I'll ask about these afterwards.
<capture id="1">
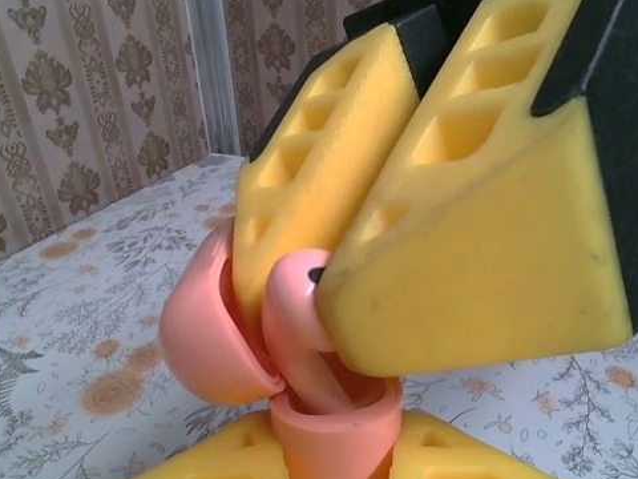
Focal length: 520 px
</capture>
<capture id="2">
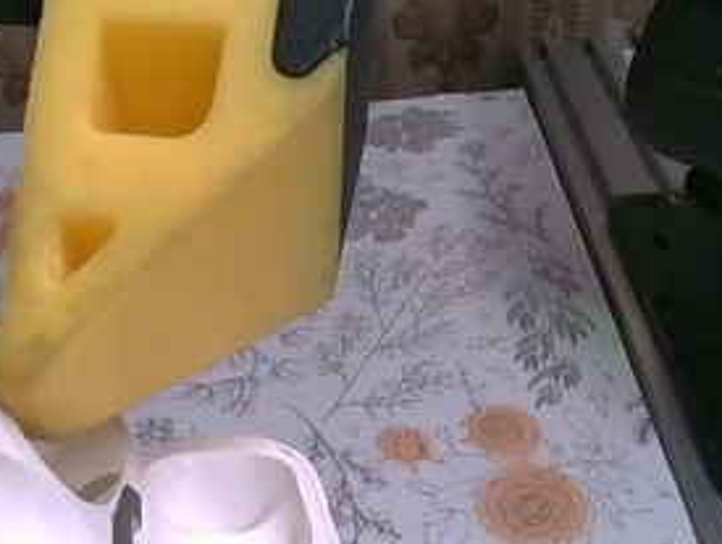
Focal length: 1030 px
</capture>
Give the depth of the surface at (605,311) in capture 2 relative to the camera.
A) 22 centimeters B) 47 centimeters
B) 47 centimeters
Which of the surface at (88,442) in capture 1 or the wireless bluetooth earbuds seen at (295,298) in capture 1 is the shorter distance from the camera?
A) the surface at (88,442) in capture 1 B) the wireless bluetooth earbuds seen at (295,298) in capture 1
B) the wireless bluetooth earbuds seen at (295,298) in capture 1
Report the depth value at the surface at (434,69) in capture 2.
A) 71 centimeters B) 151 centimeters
A) 71 centimeters
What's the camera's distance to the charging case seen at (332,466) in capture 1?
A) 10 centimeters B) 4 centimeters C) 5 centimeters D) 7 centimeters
D) 7 centimeters
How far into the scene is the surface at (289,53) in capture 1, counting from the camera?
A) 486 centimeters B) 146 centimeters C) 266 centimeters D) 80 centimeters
D) 80 centimeters
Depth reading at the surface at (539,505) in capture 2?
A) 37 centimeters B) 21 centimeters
A) 37 centimeters
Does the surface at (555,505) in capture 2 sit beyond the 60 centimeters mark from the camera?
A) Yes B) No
B) No
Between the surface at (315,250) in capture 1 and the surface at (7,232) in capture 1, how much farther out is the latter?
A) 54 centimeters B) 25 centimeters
A) 54 centimeters
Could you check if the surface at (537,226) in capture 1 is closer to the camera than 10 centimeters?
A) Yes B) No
A) Yes
